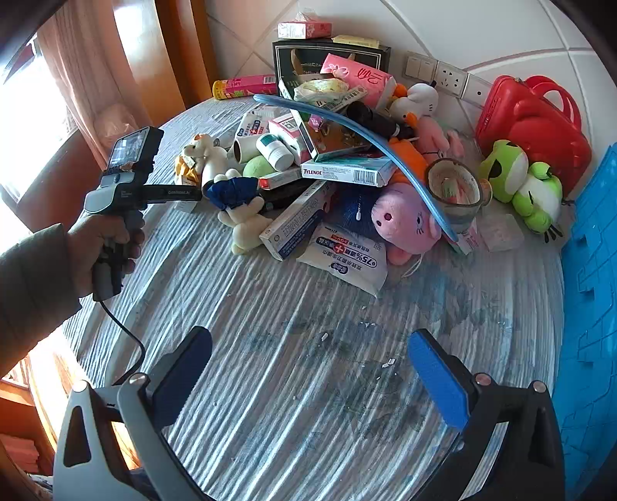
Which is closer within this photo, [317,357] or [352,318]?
[317,357]

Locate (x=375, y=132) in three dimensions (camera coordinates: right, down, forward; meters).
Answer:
(0.090, -0.174, 0.277)

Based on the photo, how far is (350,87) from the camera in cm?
29.0

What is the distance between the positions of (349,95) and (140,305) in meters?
0.41

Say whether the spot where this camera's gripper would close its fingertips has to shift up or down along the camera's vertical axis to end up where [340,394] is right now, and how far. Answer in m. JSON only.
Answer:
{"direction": "down", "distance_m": 0.111}

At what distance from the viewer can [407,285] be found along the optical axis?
290mm

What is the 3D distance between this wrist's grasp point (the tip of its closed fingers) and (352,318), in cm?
15.7

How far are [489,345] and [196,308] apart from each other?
404 mm

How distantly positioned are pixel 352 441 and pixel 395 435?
0.05 metres

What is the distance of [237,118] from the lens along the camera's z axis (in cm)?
50.7

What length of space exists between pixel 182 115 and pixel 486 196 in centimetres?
81.9

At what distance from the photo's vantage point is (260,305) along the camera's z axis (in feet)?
0.94

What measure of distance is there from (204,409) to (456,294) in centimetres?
35.6

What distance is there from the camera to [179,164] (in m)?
0.36

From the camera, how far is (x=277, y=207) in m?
0.34

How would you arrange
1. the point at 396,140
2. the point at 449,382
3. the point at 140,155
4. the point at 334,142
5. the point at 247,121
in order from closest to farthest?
the point at 449,382, the point at 140,155, the point at 334,142, the point at 396,140, the point at 247,121

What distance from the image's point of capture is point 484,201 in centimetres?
32.2

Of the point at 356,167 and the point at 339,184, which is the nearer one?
the point at 356,167

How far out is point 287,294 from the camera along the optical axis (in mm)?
291

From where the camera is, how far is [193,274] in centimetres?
30.8

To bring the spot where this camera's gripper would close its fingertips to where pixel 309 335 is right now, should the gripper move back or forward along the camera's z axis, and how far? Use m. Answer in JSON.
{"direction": "forward", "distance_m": 0.138}

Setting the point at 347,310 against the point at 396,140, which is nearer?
the point at 347,310

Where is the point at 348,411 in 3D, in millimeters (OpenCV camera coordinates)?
(45, 166, 223)

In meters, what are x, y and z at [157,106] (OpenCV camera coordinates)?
(-0.640, -0.661, 0.693)

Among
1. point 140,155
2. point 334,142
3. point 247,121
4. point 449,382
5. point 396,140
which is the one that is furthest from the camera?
point 247,121

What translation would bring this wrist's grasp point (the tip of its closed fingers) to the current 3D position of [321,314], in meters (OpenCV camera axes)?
(0.015, 0.026, 0.149)

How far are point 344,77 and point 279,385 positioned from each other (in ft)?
1.44
